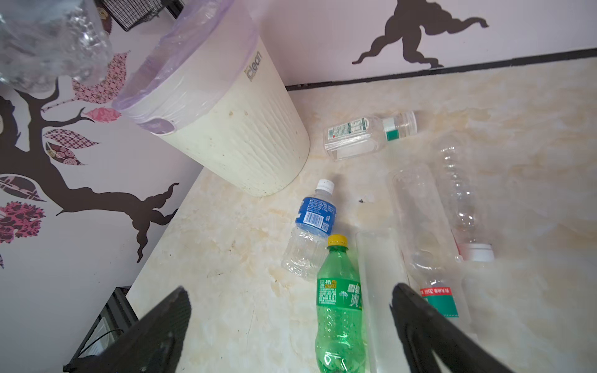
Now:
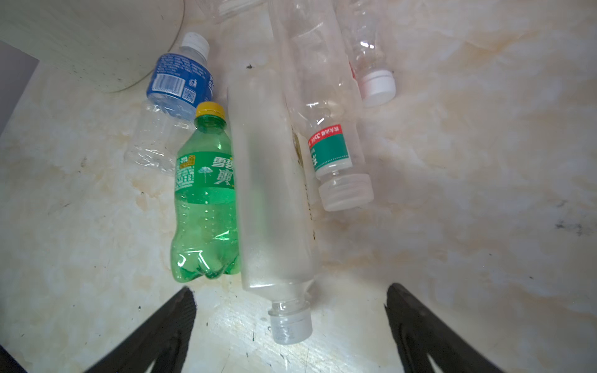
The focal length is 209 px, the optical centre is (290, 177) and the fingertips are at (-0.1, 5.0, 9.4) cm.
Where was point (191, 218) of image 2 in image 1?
[334, 330]
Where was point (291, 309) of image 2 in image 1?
out of view
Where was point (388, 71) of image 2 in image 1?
[487, 245]
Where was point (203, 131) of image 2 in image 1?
[335, 256]
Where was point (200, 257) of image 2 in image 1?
[342, 363]
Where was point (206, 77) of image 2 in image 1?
[334, 212]
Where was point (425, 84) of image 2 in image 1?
[522, 253]
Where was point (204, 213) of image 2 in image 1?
[343, 328]
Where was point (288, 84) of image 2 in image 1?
[407, 246]
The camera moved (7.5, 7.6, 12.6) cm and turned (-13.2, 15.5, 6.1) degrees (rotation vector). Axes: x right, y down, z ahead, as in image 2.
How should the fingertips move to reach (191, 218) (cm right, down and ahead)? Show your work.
Same point in image 1: (334, 330)
Lens distortion: small
Without the rotation = (334, 330) rotated by (13.2, -15.5, -6.1) degrees = (286, 261)
Disparity in x = 286 - 191 = 95 px
Pixels from centre = 286 - 290 = -4 px
Depth = (focal length * move right - pixels from centre * move ahead) / disparity = (209 * 7.5 - (-4) * 12.6) / 95 = (1567.5 - (-50.4)) / 95 = 1617.9 / 95 = 17.0 cm
Right of the camera ~ -8.1 cm
Down from the camera ~ 3.2 cm
Offset = (right, down, depth) - fingertips = (-8.1, 3.2, 17.0) - (-0.1, 5.0, 9.4) = (-8.0, -1.8, 7.6) cm
Between the fingers? no
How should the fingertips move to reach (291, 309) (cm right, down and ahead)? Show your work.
Same point in image 1: out of view, so can't triangulate
Depth by eye ~ 14.9 cm
Right of the camera ~ 0.1 cm
Down from the camera ~ 8.8 cm
Offset = (right, down, depth) - fingertips = (0.1, 8.8, 14.9) - (-0.1, 5.0, 9.4) = (0.2, 3.8, 5.5) cm
Between the fingers? no
